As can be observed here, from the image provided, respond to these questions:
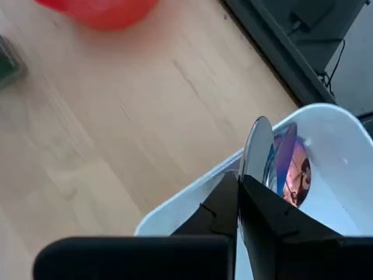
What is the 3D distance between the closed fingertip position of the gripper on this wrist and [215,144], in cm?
10.3

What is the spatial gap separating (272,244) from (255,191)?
0.024m

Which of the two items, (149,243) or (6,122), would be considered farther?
(6,122)

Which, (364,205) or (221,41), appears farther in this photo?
(221,41)

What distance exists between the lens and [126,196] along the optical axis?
0.214m

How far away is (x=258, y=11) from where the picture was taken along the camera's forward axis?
20.0cm

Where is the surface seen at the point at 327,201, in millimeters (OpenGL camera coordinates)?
(105, -46, -176)

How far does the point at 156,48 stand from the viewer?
0.223 m

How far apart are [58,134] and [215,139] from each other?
5.28 inches

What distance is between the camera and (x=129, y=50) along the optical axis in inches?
8.88

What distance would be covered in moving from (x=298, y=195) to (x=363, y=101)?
3.606 ft

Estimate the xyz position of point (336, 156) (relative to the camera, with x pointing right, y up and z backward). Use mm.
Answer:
(94, -11, -149)

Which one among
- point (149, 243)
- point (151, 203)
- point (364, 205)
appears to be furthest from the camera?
point (151, 203)

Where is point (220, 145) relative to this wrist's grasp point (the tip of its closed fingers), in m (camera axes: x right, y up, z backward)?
(0.007, 0.014, -0.101)

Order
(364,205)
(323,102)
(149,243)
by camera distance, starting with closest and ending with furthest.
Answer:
(149,243) < (364,205) < (323,102)

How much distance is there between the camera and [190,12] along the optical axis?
0.222m

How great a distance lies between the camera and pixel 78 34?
0.761ft

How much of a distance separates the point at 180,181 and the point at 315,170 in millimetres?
107

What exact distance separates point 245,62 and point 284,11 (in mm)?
462

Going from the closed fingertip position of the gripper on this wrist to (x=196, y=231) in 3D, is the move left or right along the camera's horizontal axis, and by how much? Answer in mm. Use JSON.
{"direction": "left", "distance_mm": 19}

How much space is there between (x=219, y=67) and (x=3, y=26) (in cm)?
19.5

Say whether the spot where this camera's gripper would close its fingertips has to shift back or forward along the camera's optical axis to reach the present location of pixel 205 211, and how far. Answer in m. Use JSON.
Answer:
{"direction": "back", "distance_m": 0.037}

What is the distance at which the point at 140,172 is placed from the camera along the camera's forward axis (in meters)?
0.215

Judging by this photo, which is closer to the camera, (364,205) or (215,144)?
(364,205)

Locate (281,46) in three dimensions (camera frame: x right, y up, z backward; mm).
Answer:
(78, 77, -198)

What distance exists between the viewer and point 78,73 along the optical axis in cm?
22.9

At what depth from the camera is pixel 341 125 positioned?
0.131 metres
